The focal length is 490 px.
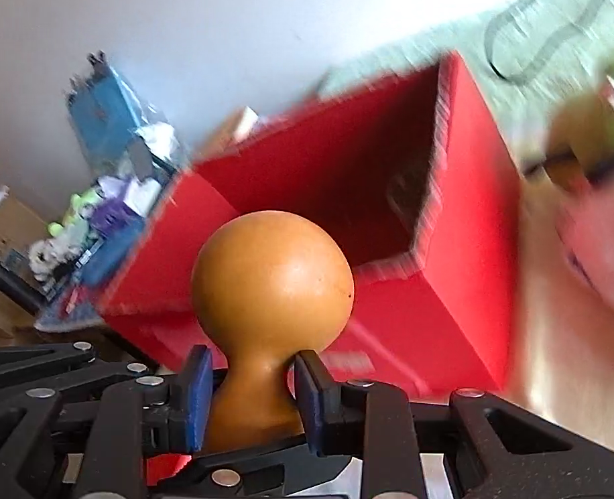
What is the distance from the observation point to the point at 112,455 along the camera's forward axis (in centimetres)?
6.6

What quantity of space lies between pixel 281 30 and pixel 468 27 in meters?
0.326

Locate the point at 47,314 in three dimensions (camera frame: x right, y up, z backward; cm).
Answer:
(-55.6, -14.5, -97.3)

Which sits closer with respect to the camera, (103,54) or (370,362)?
(370,362)

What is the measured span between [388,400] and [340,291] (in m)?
0.062

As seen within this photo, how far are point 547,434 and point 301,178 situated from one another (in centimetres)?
40.9

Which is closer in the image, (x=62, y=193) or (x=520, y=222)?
(x=520, y=222)

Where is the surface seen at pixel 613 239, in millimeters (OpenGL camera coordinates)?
(164, 4, -230)

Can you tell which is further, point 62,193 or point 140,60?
point 62,193

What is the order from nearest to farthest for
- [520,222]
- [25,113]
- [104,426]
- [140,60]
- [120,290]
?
[104,426], [520,222], [120,290], [140,60], [25,113]

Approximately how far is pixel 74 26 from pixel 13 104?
1.566ft

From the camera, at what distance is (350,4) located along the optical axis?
71.0cm

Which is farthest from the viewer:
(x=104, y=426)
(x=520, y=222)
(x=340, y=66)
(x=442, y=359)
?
(x=340, y=66)

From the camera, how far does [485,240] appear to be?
28.3 centimetres

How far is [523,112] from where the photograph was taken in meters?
0.440

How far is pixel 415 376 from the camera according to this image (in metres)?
0.288

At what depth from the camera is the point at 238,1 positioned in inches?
30.28

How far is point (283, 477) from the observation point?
12.2 cm

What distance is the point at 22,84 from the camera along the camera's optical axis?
1150 millimetres

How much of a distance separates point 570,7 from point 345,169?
369mm

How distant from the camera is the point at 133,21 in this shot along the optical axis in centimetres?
87.0

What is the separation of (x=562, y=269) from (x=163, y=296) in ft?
1.107

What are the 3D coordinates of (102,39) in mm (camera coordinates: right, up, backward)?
(-426, 450, -933)
